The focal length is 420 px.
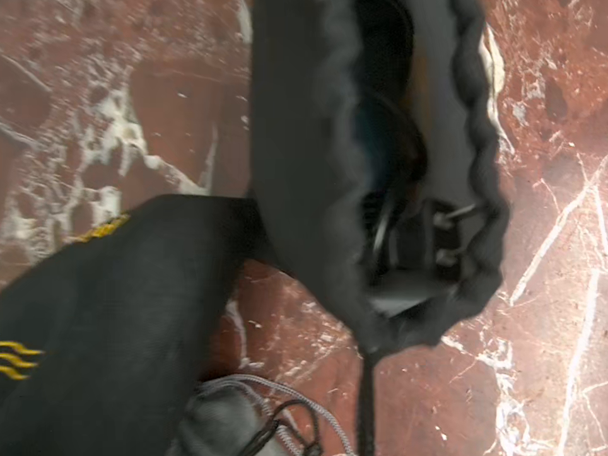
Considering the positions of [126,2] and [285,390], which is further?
[126,2]

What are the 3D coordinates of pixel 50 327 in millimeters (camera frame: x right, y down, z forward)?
(-108, 42, 198)

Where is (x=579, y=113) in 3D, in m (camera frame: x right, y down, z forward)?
(0.191, -0.074, 0.278)

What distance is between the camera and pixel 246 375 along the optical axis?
0.28m

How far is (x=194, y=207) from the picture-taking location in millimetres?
258

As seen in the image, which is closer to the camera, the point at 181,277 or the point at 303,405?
the point at 181,277

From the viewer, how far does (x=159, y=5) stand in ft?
1.18

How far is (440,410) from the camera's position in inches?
10.31

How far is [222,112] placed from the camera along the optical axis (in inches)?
13.08

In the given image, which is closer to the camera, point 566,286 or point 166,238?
point 166,238

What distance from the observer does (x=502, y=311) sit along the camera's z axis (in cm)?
26.5

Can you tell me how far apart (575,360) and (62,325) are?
28.8 cm

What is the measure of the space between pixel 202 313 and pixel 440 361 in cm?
15.4

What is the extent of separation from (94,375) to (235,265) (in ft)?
0.33

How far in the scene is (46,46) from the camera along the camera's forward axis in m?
0.37

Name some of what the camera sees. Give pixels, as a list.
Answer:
- dark teal hair dryer (379, 138)

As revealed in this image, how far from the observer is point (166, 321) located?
0.697 ft
